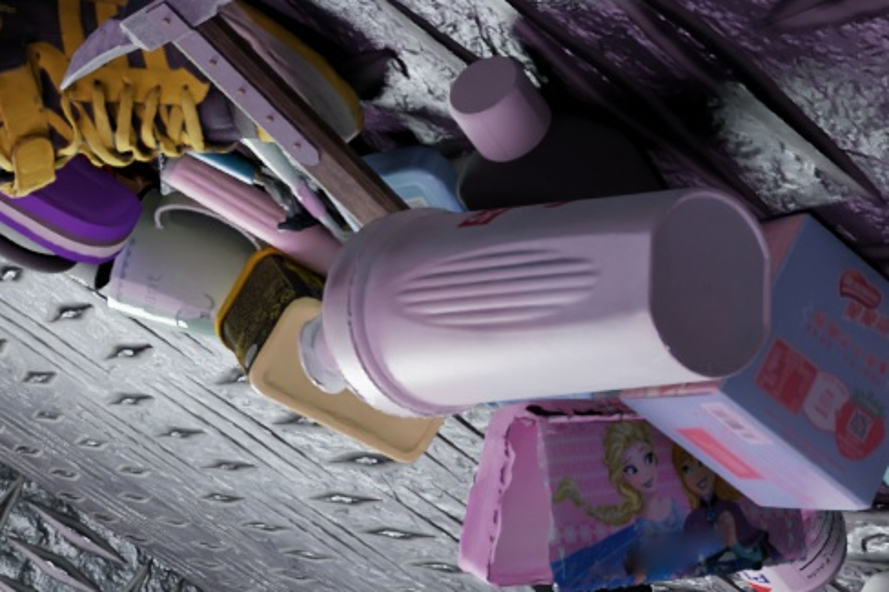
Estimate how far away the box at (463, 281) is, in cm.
92.0
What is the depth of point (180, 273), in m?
1.040
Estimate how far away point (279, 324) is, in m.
0.990
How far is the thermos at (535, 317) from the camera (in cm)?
70.0
